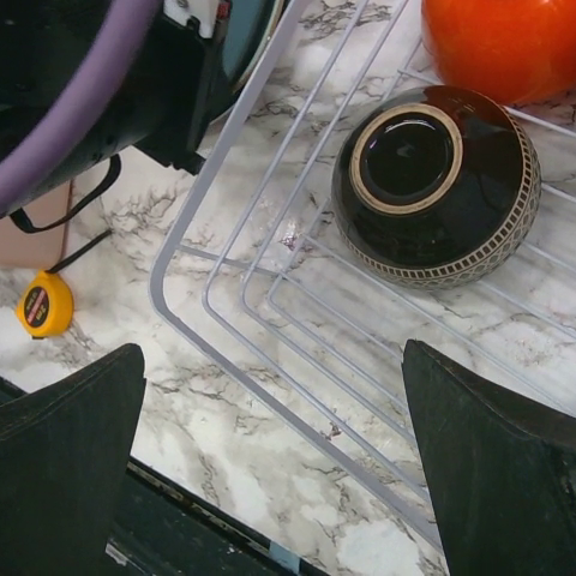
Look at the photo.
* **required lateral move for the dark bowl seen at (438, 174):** Right.
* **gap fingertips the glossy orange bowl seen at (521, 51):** 19.3 centimetres.
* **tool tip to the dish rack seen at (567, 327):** 19.2 centimetres.
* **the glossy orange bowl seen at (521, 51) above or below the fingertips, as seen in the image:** Above.
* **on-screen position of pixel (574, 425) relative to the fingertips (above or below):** Below.
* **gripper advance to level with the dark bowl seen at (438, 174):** 9.4 centimetres.
